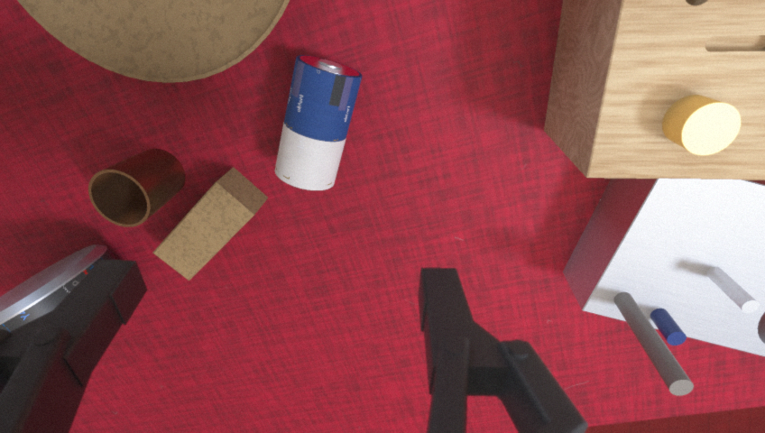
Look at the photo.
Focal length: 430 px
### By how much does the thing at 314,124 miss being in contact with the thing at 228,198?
1.1 inches

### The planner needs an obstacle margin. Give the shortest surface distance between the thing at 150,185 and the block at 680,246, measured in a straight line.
9.4 inches

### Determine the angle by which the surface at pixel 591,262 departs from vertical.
0 deg

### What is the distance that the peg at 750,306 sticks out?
1.1 inches

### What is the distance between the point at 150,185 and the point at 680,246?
10.7 inches

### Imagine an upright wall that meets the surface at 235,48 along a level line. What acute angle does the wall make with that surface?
63 deg

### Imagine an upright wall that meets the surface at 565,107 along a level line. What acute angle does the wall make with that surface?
0 deg

